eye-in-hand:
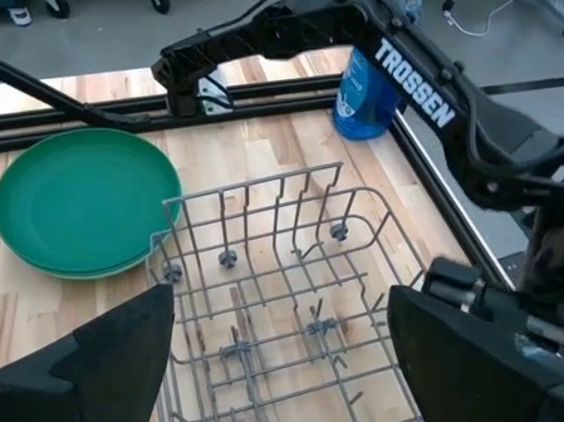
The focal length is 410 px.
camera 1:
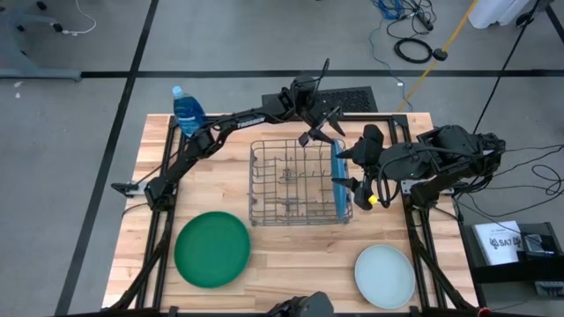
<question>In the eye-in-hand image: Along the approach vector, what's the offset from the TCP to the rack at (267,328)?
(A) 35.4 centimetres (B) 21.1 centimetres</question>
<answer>(A)</answer>
